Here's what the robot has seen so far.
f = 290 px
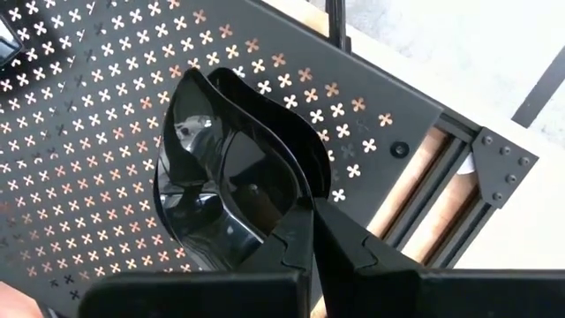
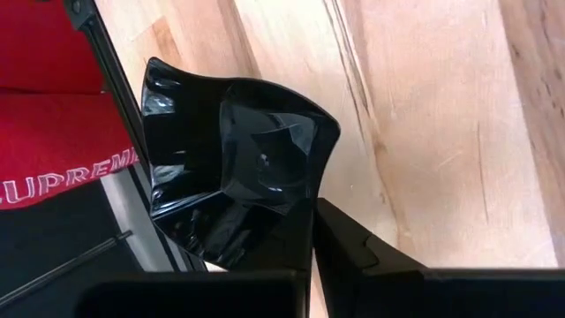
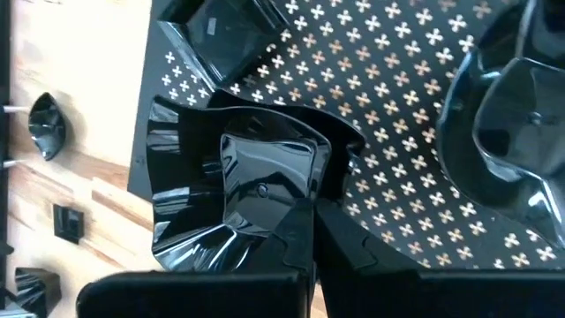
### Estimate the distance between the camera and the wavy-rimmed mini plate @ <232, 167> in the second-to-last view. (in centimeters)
The estimated depth of the wavy-rimmed mini plate @ <232, 167> in the second-to-last view from the camera is 11.7 centimetres.

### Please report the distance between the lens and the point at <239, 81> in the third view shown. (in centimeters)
Judging by eye, the point at <239, 81> in the third view shown is 18.6 centimetres from the camera.

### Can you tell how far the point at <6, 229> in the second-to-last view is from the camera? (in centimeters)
Relative to the camera, the point at <6, 229> in the second-to-last view sits at a depth of 144.3 centimetres.

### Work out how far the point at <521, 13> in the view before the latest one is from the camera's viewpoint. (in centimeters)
The z-distance from the camera to the point at <521, 13> in the view before the latest one is 8.2 centimetres.

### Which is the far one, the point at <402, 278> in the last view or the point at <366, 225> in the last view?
Of the pair the point at <402, 278> in the last view and the point at <366, 225> in the last view, the one farther out is the point at <366, 225> in the last view.

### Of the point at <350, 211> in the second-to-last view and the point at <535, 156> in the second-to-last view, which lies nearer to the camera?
Between the point at <350, 211> in the second-to-last view and the point at <535, 156> in the second-to-last view, the lens is nearest to the point at <535, 156> in the second-to-last view.

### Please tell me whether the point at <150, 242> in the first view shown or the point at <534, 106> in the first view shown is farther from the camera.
Given the point at <150, 242> in the first view shown and the point at <534, 106> in the first view shown, the farther one from the lens is the point at <534, 106> in the first view shown.

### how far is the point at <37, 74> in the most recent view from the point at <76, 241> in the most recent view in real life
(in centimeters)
The 3D distance between the point at <76, 241> in the most recent view and the point at <37, 74> in the most recent view comes to 29.2 centimetres.

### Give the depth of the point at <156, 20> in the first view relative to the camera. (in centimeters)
The distance between the camera and the point at <156, 20> in the first view comes out to 15.3 centimetres.

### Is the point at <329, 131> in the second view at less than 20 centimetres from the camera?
Yes

